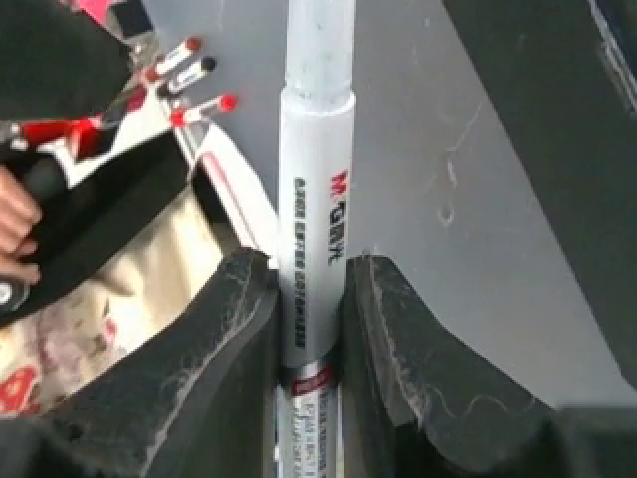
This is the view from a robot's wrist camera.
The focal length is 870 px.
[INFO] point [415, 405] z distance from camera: 8.0 cm
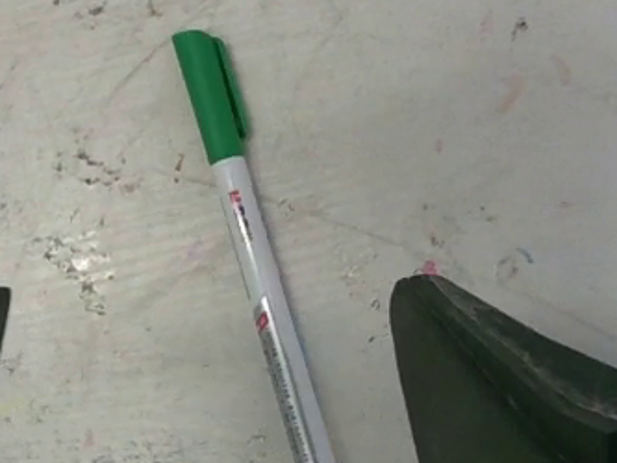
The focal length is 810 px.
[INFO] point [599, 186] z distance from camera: 23.3 cm
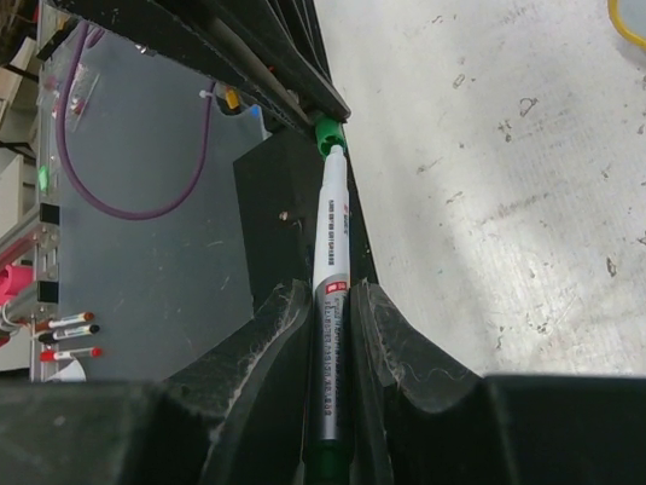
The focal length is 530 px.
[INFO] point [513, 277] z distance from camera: 33.5 cm
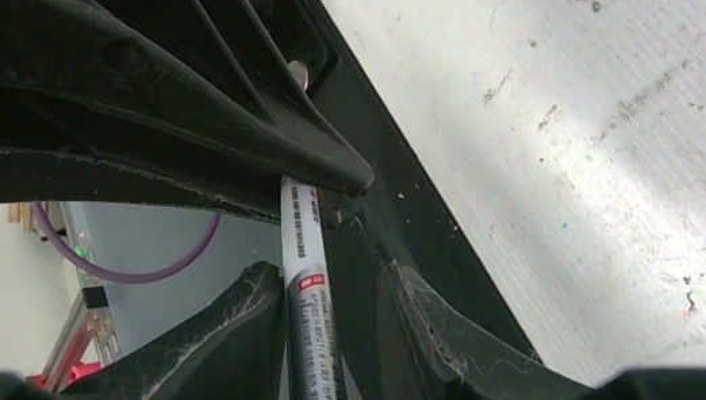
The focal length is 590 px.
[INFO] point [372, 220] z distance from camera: 38.6 cm
